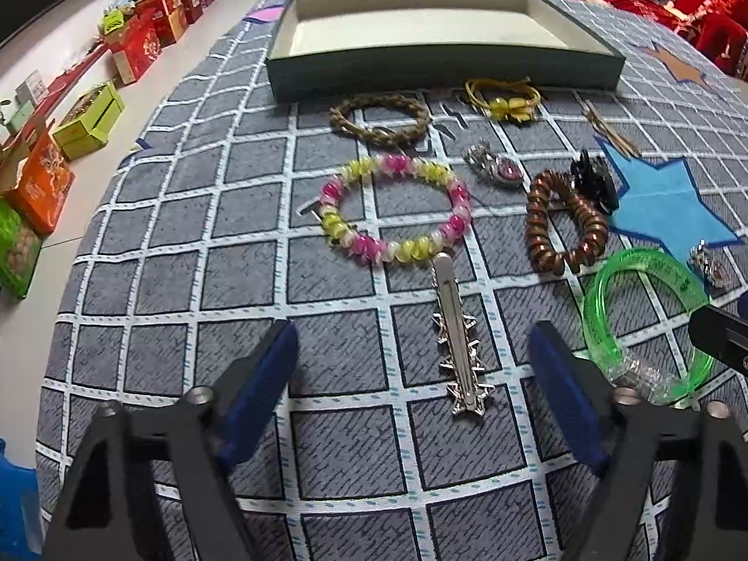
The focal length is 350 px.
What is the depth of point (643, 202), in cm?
18.0
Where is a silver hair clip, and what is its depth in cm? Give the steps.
Location: (492, 166)
Edge pixels: (468, 147), (521, 185)
Apparent size = sqrt((521 - 468)^2 + (185 - 147)^2) = 65 px
Actual size: about 3.6 cm
Distance = focal length * actual size / apparent size = 350 * 3.6 / 65 = 19.4 cm
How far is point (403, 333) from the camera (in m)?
0.133
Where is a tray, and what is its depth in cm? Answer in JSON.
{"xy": [394, 35], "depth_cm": 29.6}
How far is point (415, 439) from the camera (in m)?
0.108
